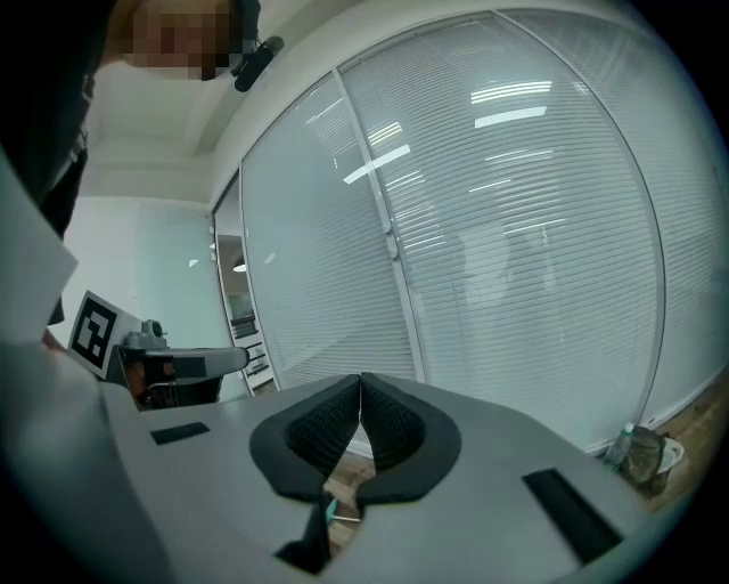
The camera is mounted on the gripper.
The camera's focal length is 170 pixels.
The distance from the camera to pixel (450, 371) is 0.59 m.
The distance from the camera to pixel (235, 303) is 1.84 m.
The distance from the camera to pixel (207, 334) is 1.52 m.
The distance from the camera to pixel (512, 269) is 0.45 m.
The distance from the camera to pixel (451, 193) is 0.51 m.
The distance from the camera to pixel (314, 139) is 0.76 m.
